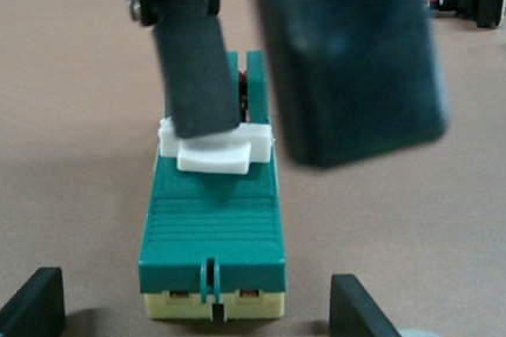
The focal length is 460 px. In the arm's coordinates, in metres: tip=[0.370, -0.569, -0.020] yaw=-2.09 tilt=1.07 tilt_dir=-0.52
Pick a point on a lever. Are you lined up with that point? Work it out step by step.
Lever: at (215, 153)
Spot straight below the gripper: (198, 296)
Gap right in the picture ≈ 0.008 m
Gap up in the picture ≈ 0.020 m
Picture right, in the arm's axes = (cos(yaw), sin(yaw)) = (cos(-2.09), sin(-2.09)) = (-0.496, -0.868)
Picture up, in the arm's axes = (-sin(yaw), cos(yaw)) = (0.868, -0.496)
Move = gap right × picture right + gap up × picture up = 0.008 × (-0.496, -0.868) + 0.020 × (0.868, -0.496) = (0.013, -0.017) m
New position = tip + move = (0.370, -0.569) + (0.013, -0.017) = (0.383, -0.586) m
Distance to move = √(0.013² + (-0.017)²) = 0.021 m
Lined up (within 0.02 m)? 0.021 ≥ 0.02, so no
